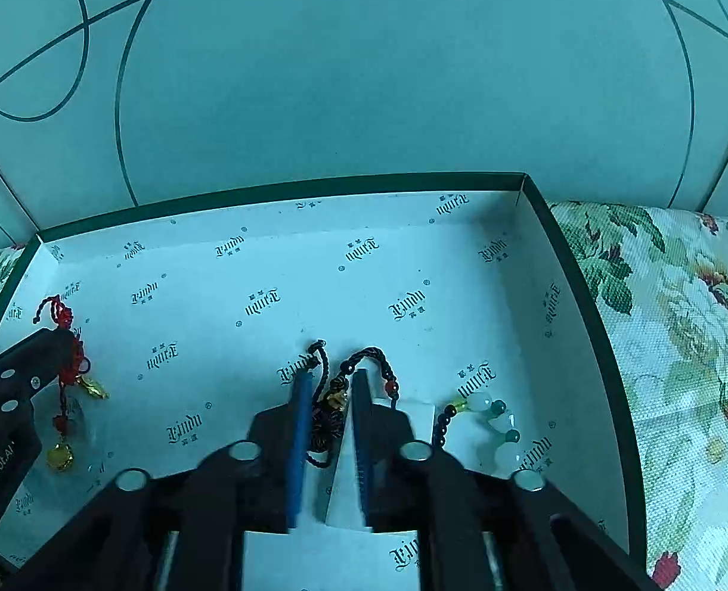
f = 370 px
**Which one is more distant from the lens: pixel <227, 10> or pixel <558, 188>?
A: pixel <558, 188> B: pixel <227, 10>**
A

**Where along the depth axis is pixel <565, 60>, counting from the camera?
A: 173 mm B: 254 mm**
A

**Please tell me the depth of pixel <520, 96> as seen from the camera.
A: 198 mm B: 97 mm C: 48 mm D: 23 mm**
A

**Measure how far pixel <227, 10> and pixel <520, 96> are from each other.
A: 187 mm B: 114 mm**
A

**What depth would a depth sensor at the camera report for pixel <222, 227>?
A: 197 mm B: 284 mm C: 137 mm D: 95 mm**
A

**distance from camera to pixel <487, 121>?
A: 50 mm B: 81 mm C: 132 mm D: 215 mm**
D

